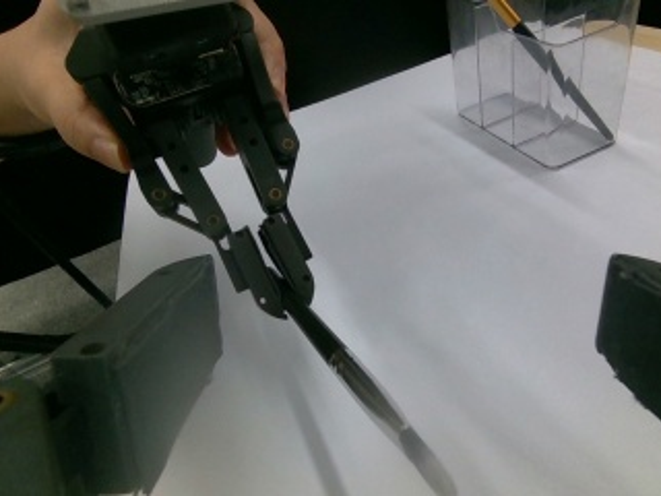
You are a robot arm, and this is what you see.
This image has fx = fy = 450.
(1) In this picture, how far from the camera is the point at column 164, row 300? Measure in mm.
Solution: Approx. 76 mm
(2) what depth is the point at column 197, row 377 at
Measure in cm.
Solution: Approx. 8.5 cm
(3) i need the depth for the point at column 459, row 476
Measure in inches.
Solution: Approx. 6.8 in
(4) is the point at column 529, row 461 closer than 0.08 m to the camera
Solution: Nope
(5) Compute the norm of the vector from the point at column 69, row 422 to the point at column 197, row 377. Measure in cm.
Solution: Approx. 2.8 cm
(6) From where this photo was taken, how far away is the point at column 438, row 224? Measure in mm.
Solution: Approx. 288 mm
